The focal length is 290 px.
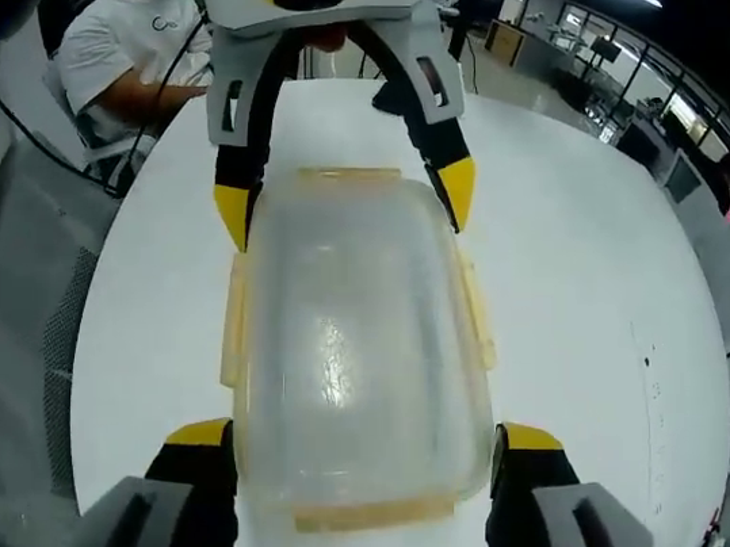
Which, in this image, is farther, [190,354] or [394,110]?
[394,110]

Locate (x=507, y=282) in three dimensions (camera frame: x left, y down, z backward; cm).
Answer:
(-12.3, 0.7, -22.6)

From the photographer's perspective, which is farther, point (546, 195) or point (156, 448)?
point (546, 195)

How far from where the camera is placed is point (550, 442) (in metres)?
0.073

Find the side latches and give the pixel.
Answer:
(476, 320)

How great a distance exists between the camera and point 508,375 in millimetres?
184

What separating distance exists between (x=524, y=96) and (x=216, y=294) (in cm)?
351.6

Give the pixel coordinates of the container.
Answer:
(352, 333)

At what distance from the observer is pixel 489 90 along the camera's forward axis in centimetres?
223.5

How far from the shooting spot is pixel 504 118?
398 millimetres

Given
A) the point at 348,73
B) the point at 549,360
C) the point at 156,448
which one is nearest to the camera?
the point at 156,448

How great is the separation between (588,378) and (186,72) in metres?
0.951

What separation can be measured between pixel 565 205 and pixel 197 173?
1.449 feet

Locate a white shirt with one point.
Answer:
(129,49)

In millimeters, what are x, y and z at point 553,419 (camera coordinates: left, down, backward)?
(-149, 112, -168)

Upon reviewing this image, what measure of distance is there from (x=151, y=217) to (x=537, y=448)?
1.095 feet

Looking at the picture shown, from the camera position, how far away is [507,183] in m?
0.297

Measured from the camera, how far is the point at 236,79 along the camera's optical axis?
0.107 meters

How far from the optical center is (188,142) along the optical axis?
0.287 meters

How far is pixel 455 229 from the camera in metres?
0.162

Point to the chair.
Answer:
[7, 347]
